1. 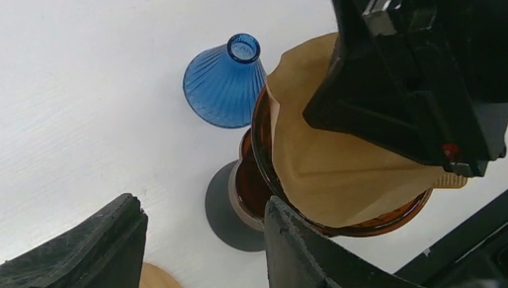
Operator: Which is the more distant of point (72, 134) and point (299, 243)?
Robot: Point (72, 134).
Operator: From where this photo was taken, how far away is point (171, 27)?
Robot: Approx. 0.470 metres.
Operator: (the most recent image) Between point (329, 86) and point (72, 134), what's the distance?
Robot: Approx. 0.294 metres.
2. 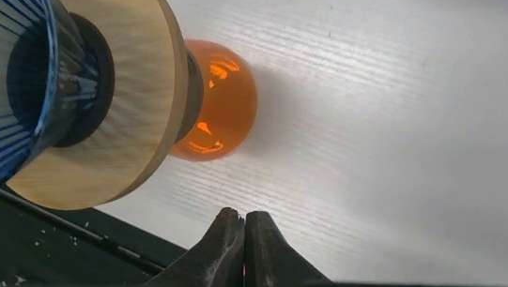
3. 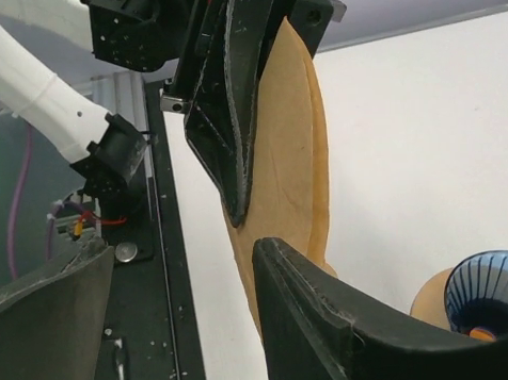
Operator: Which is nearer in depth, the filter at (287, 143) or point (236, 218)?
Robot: The filter at (287, 143).
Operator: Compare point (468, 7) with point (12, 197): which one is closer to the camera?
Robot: Point (12, 197).
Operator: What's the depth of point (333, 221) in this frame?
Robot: Approx. 0.620 metres.
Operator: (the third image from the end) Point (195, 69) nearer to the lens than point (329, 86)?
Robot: Nope.
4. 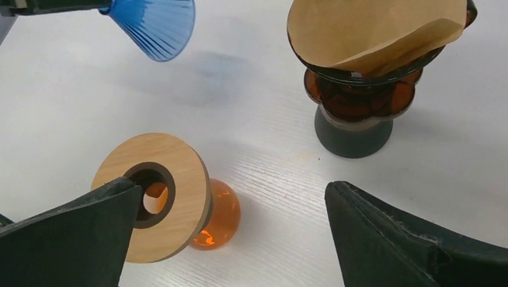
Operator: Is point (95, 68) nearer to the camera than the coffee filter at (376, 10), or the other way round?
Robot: The coffee filter at (376, 10).
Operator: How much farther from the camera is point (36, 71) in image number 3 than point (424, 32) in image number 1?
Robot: 0.340 metres.
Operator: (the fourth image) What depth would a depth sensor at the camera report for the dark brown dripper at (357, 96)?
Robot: Approx. 0.275 metres.
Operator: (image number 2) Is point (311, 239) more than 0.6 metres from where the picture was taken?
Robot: Nope.
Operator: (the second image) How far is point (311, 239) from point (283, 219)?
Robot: Approx. 0.026 metres.
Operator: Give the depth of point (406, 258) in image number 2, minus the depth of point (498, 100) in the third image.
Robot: -0.451 metres.
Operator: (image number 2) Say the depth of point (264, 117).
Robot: Approx. 0.302 metres.
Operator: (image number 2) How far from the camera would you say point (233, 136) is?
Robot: Approx. 0.291 metres.
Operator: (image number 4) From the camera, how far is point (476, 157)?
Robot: Approx. 0.377 metres.
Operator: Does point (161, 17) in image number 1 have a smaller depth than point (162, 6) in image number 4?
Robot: Nope.
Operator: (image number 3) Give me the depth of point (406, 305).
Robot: Approx. 0.555 metres.
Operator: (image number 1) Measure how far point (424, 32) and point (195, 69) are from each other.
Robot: Approx. 0.340 metres.
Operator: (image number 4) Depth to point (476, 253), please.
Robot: Approx. 0.071 metres.
